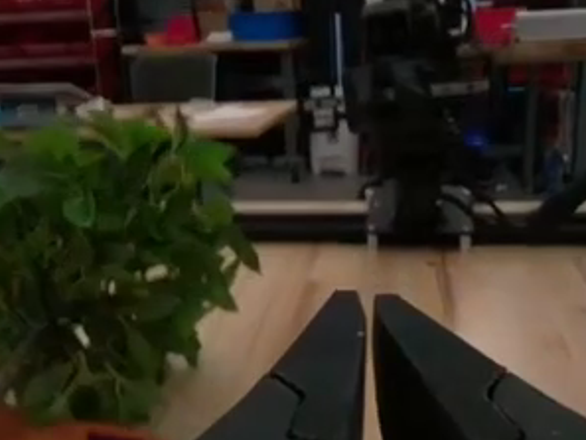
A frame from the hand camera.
- Range to the point at column 145, row 358? Use millimeters. A rough figure will do.
- 412 mm
- Would the bushy green leafy plant @ column 79, row 263 be farther from the viewpoint than the point at column 302, row 0? Yes or no?
- no
- What's the camera's distance to the point at column 395, row 310? Use millimeters. A rough figure will do.
- 99 mm
- How much distance separates the camera from the point at column 119, row 385? Use millimeters. A rough figure will do.
- 400 mm
- What distance separates the point at column 85, row 263 from the camera? Use millimeters. A rough figure will do.
- 378 mm
- Depth to the point at column 490, row 439, please. Use millimeters. A rough figure will do.
- 60 mm
- Compute the depth of the point at column 401, row 271 in camera coordinates. Use millimeters. A rough figure will do.
- 684 mm
- What is the distance between the point at column 85, row 263 and the bushy green leafy plant @ column 79, row 263, measured point to point? Use millimeters. A rough figure will do.
- 4 mm
